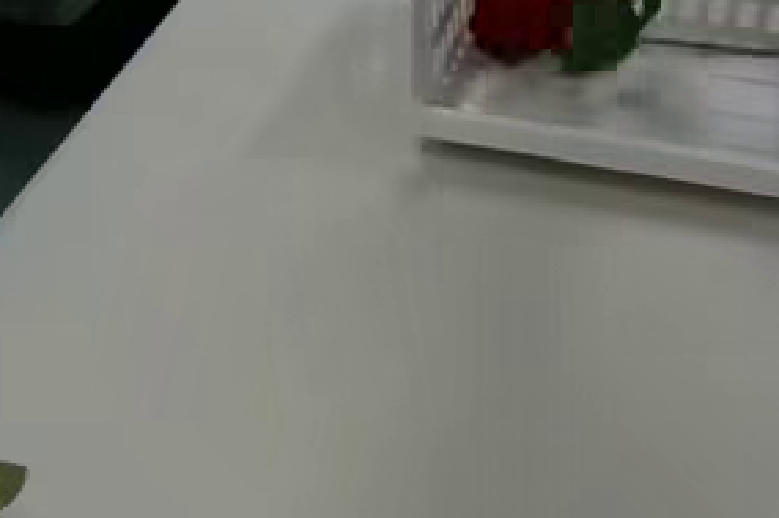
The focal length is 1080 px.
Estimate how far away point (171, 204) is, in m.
0.74
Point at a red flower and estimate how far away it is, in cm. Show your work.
Location: (514, 12)
Edge pixels: (476, 0), (571, 12)
Apparent size = sqrt((571 - 476)^2 + (12 - 0)^2) = 96 px
Real size: about 7.9 cm
Depth = focal length * real size / apparent size = 1080 * 7.9 / 96 = 88.9 cm
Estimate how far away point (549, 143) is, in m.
0.75
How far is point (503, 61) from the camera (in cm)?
88.5
